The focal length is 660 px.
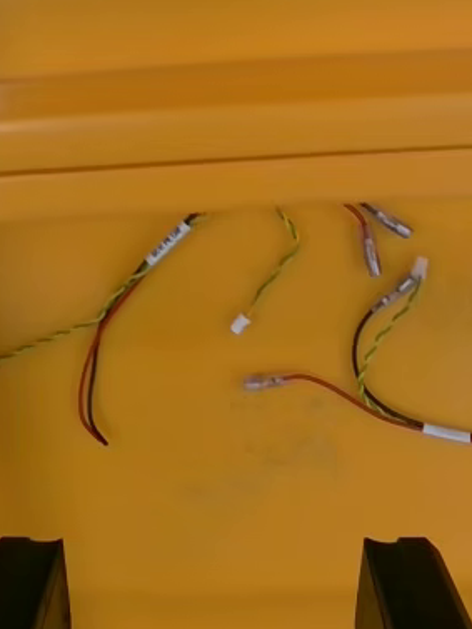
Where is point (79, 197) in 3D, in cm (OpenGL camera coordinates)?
(-4.7, 3.5, -19.5)

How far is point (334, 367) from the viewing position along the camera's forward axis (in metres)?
0.296

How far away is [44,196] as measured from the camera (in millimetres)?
195

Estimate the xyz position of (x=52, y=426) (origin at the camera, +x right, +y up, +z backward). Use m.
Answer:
(-0.086, -0.052, -0.314)

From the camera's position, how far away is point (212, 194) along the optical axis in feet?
0.639

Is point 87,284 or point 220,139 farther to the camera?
point 87,284

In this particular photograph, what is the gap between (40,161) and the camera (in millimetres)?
191

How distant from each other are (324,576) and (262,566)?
0.032 meters

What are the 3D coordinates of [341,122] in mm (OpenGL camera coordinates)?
(30, 55, -186)

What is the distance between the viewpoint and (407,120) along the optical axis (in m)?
0.186

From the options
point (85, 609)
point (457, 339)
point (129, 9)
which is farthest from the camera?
point (85, 609)

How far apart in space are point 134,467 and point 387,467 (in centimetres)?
12.0

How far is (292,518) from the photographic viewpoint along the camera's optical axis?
0.336m

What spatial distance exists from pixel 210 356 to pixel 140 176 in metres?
0.120

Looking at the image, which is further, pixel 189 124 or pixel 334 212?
pixel 334 212

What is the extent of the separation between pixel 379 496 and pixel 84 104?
0.759 feet

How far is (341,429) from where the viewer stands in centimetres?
31.2

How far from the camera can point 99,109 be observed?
192 mm

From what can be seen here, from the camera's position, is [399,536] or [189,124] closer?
[189,124]

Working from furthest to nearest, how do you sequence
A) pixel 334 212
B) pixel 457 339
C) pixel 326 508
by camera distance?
pixel 326 508 > pixel 457 339 > pixel 334 212

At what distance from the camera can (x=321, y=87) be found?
20.2cm

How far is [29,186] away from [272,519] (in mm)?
215

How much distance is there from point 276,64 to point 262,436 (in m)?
0.168
